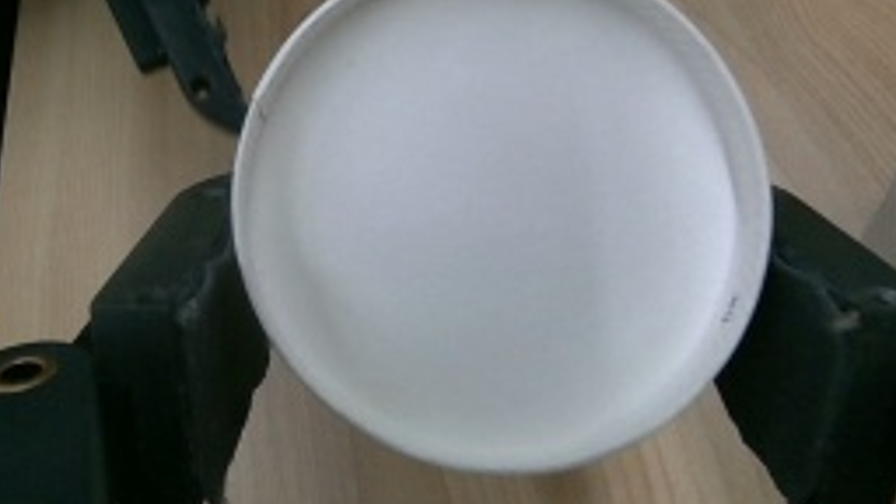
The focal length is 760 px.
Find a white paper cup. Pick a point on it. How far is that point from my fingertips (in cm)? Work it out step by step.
Where the fingertips would meet: at (475, 229), depth: about 11.2 cm
White paper cup: at (502, 201), depth: about 7.9 cm
Ahead = object depth - fingertip depth = 7.9 - 11.2 = -3.3 cm
Right of the fingertips: about 0.0 cm
Down from the fingertips: about -0.5 cm
Distance = sqrt(ahead^2 + right^2 + down^2) = sqrt((-3.3)^2 + 0.0^2 + (-0.5)^2) = 3.3 cm
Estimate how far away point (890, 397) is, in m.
0.071
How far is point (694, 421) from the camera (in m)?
0.176
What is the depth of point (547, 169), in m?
0.080
